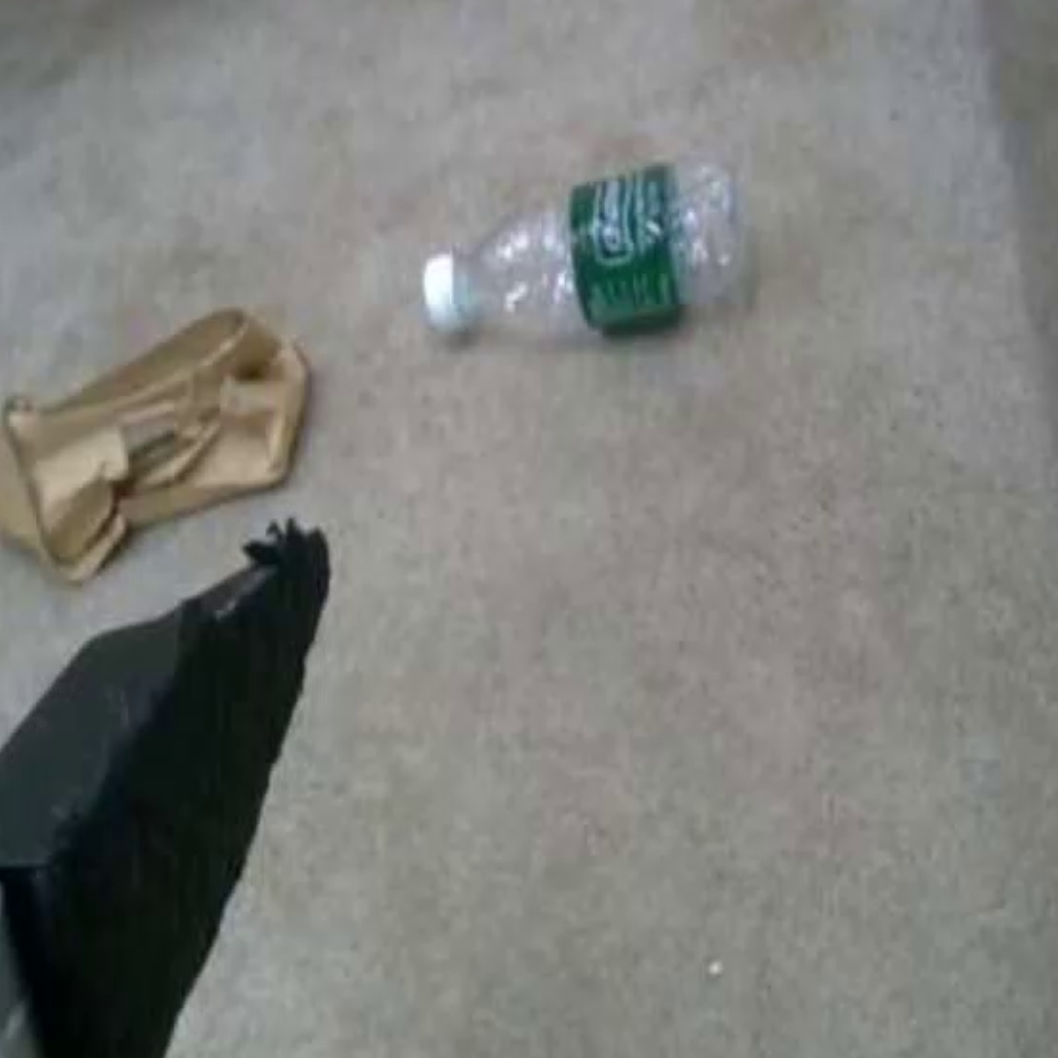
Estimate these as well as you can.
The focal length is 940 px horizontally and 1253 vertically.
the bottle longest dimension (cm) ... 18.3
